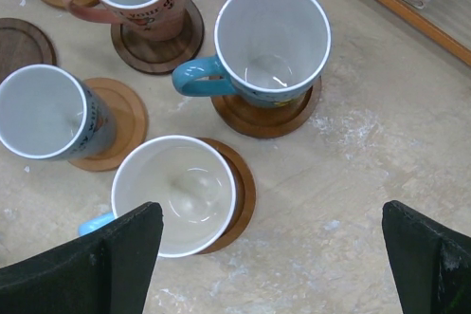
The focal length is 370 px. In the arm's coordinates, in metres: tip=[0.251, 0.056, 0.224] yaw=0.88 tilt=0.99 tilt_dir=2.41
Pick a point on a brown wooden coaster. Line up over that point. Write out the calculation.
Brown wooden coaster: pixel (4, 45)
Where the gripper would land: (261, 206)
Error right in the picture ≈ -0.247 m
Error up in the picture ≈ 0.156 m
Picture right, in the arm's axes = (cos(yaw), sin(yaw)) = (cos(0.88), sin(0.88)) = (0.637, 0.771)
Picture up, in the arm's axes = (-sin(yaw), cos(yaw)) = (-0.771, 0.637)
Move = error right × picture right + error up × picture up = -0.247 × (0.637, 0.771) + 0.156 × (-0.771, 0.637) = (-0.278, -0.091) m
Goal = tip + move = (0.251, 0.056) + (-0.278, -0.091) = (-0.027, -0.035) m
Distance to move = √((-0.278)² + (-0.091)²) = 0.293 m
Already lined up (within 0.02 m)? 0.293 ≥ 0.02, so no
